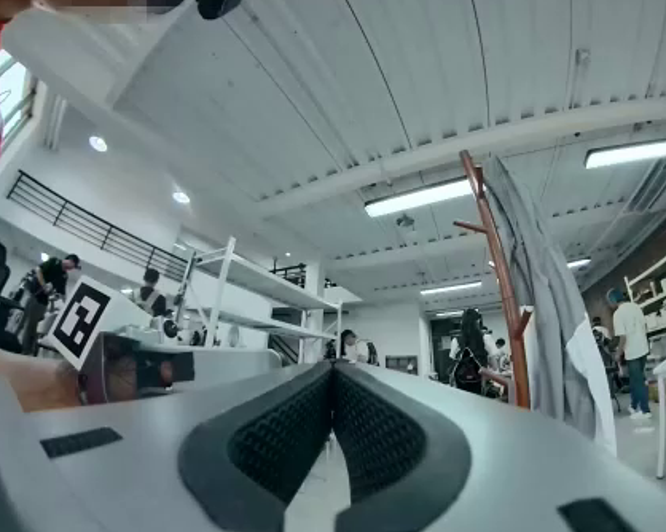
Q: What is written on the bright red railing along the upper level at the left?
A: The railing is black, with no visible writing.
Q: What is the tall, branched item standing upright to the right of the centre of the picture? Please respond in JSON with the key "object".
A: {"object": "wooden coat rack"}
Q: Depth of point (x=279, y=225) from the viewer in meters? Reply in plain English.
A: Maybe 3.26m.
Q: Is point (x=187, y=80) at a shallower depth than the stand at (x=497, y=266)? Write 1 for yes and 0 for no.
A: 0
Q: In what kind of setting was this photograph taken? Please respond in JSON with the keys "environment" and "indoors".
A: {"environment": "large workshop or laboratory space", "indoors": true}
